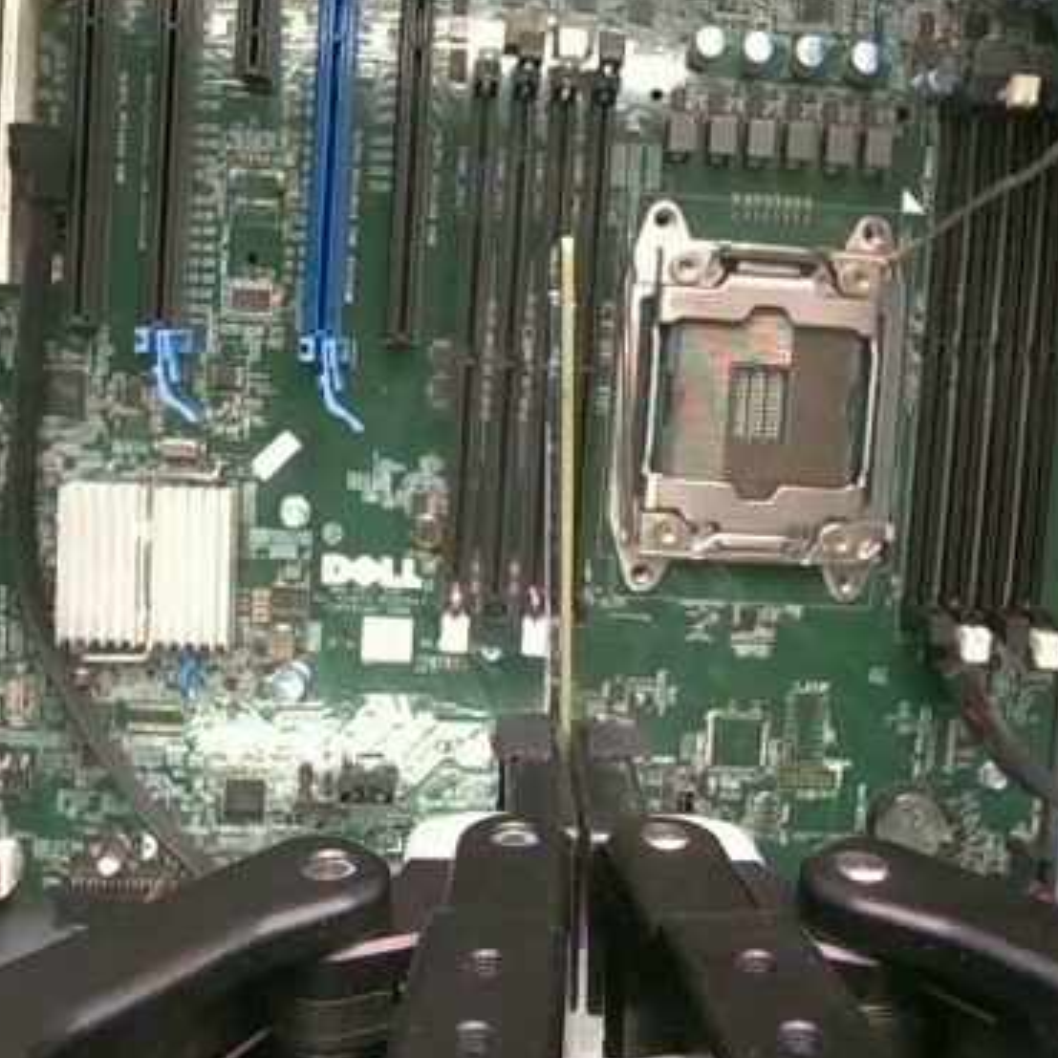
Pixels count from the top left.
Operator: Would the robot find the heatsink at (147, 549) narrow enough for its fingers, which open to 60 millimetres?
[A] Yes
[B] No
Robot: A
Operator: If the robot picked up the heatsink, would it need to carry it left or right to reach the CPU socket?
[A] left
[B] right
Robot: B
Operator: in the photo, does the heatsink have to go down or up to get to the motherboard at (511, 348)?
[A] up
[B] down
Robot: A
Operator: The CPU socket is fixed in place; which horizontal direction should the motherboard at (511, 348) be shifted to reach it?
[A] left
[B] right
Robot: B
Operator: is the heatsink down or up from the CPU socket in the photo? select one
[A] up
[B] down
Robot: B
